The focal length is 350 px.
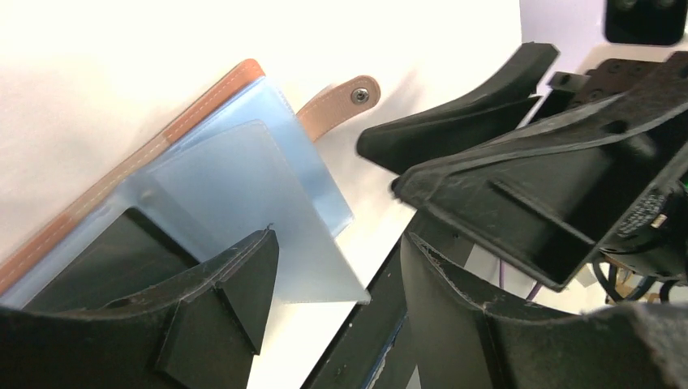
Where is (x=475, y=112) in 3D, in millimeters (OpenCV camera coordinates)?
(66, -45, 183)

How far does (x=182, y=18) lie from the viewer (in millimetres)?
144

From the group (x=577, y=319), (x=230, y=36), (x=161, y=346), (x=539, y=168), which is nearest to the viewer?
(x=577, y=319)

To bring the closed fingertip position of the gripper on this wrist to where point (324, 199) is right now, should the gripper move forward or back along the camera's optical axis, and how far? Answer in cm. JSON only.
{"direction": "forward", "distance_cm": 4.0}

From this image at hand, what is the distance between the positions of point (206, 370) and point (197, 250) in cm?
8.1

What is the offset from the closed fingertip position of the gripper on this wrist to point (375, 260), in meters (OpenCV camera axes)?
(0.026, 0.033, 0.131)

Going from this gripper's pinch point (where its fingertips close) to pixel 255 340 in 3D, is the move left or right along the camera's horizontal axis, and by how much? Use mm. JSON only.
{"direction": "left", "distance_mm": 27}

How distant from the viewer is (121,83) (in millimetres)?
128

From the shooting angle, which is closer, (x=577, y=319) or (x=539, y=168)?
(x=577, y=319)

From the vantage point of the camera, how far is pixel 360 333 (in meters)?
0.27

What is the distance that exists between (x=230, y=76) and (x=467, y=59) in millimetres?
310

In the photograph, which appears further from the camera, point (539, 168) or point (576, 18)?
point (576, 18)

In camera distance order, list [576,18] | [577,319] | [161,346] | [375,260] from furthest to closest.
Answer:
[576,18] → [375,260] → [161,346] → [577,319]

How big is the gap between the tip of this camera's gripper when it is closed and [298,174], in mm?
46

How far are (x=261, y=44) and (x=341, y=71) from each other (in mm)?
62

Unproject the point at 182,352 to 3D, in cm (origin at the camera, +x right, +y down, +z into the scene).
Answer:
(-3.3, 3.0, 6.8)

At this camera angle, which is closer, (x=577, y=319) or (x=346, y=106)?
(x=577, y=319)

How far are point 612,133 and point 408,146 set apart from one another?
0.282 feet

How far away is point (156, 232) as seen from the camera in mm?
135

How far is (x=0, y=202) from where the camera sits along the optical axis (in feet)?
0.35

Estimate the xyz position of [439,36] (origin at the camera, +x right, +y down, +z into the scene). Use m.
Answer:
(0.085, -0.152, 0.328)

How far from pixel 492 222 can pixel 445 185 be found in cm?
2.8

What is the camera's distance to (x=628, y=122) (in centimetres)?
12.5

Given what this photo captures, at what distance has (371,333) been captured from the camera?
0.927 ft

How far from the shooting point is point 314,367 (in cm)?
23.8

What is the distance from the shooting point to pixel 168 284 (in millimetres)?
87

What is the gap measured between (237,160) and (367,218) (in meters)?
0.15
